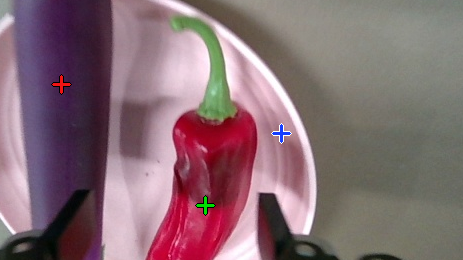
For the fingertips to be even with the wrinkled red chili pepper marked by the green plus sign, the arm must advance 0.9 centimetres.
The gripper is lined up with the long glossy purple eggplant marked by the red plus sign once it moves 4.3 centimetres to the left and 6.1 centimetres up.
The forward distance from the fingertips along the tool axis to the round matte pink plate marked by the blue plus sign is 1.6 centimetres.
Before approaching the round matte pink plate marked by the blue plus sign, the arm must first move 4.8 centimetres to the right and 3.5 centimetres up.
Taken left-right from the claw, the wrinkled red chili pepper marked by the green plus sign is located 1.3 centimetres to the right.
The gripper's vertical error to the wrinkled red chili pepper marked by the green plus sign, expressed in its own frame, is 0.4 centimetres up.
